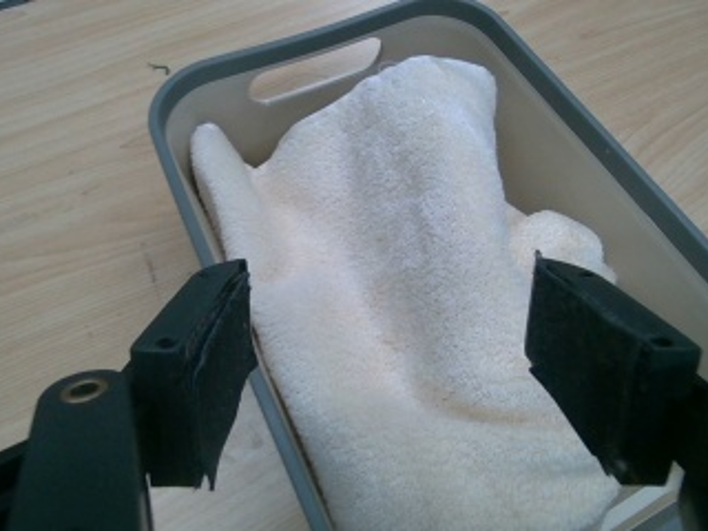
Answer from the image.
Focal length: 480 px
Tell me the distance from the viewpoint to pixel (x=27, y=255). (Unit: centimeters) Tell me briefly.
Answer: The distance from the camera to pixel (x=27, y=255) is 28.4 cm.
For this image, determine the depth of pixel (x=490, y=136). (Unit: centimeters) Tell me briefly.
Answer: From where the picture was taken, pixel (x=490, y=136) is about 21.5 cm away.
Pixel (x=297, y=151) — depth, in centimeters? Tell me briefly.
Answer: The estimated depth of pixel (x=297, y=151) from the camera is 24.7 cm.
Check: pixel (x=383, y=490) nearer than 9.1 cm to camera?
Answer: No
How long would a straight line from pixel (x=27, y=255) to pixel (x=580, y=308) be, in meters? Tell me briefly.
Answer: Measured in 3D, the distance from pixel (x=27, y=255) to pixel (x=580, y=308) is 0.311 m.
